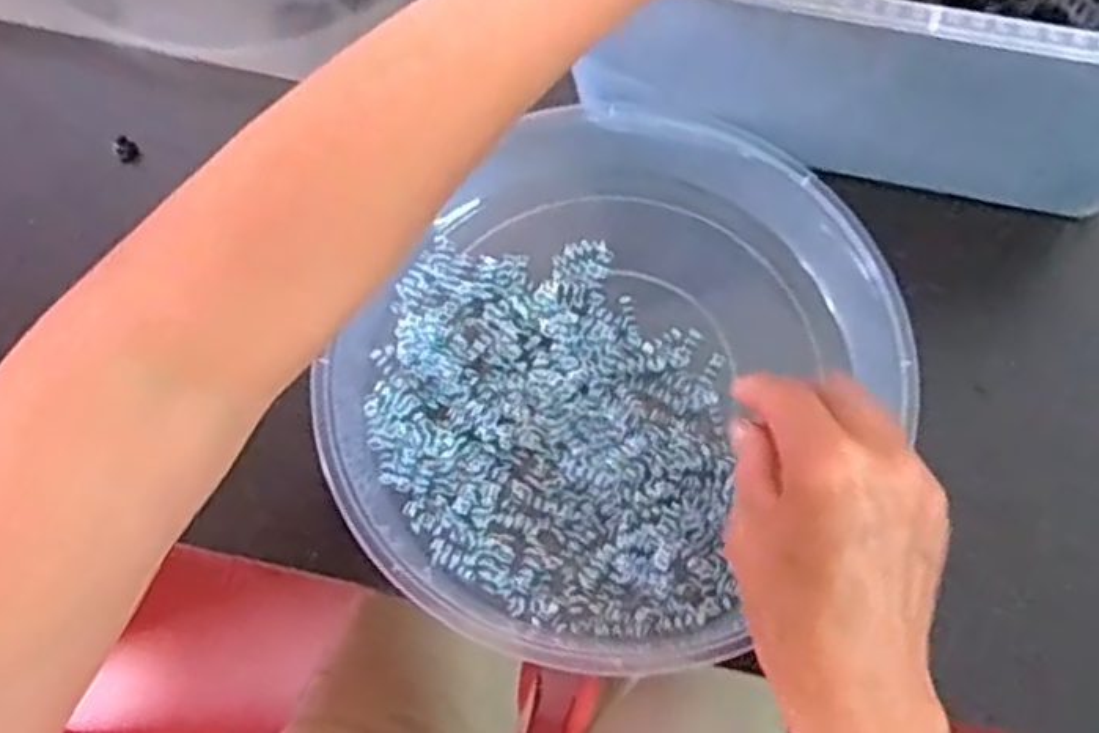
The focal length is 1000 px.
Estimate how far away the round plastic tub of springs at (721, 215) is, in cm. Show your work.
Endpoints: (808, 168), (438, 619)
True size ≈ 25.0 cm
Size in pixels = √((808 − 438)² + (619 − 168)²) = 583 px
Depth = focal length × true size ÷ size in pixels = 1000 × 25.0 ÷ 583 = 42.9 cm
